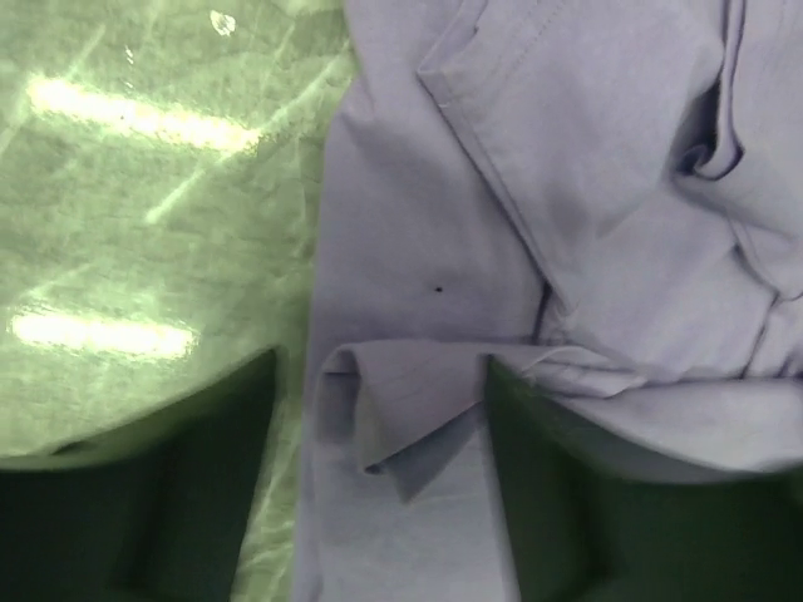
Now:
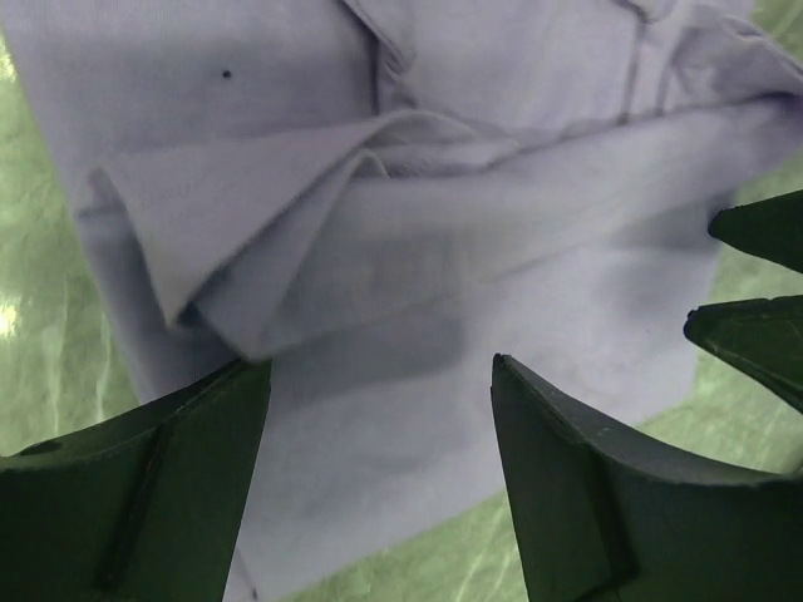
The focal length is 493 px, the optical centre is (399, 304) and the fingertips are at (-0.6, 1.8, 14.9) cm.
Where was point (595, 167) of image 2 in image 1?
[710, 416]
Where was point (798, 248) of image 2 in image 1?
out of view
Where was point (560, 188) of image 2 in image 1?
[673, 429]
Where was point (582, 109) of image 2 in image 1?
[706, 358]
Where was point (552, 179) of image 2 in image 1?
[668, 419]
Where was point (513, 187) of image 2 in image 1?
[633, 418]
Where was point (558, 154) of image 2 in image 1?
[679, 397]
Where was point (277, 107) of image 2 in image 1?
[467, 316]
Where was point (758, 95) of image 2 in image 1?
out of view
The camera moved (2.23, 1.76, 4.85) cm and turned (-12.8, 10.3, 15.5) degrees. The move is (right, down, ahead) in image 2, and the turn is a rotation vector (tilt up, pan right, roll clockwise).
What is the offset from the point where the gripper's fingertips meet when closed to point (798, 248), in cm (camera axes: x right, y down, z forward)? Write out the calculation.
In image 1: out of view, so can't triangulate
Estimated depth ~ 22.4 cm
Right of the camera ~ 18.4 cm
Down from the camera ~ -2.6 cm
Offset = (right, down, depth) - fingertips = (18.4, -2.6, 22.4) - (-0.6, 1.8, 14.9) = (19.0, -4.4, 7.5) cm
Between the fingers? no
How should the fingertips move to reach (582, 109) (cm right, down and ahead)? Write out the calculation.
In image 1: (706, 358)
Lens distortion: small
Without the rotation = (706, 358) rotated by (12.8, -10.3, -15.5) degrees = (588, 182)
Shift in y = 182 - 109 = 73 px
Pixels from centre = 182 - 304 = -122 px
Depth = (focal length * move down - pixels from centre * move ahead) / shift = (493 * 1.76 - (-122) * 4.85) / 73 = (867.68 - (-591.7)) / 73 = 1459.38 / 73 = 20.0 cm
Right of the camera = (x - centre x) * depth / focal length = (582 - 399) * 20.0 / 493 = 7.4 cm
Down from the camera = (y - centre y) * depth / focal length = (109 - 304) * 20.0 / 493 = -7.9 cm
Offset = (right, down, depth) - fingertips = (7.4, -7.9, 20.0) - (-0.6, 1.8, 14.9) = (8.0, -9.7, 5.1) cm
Between the fingers? no
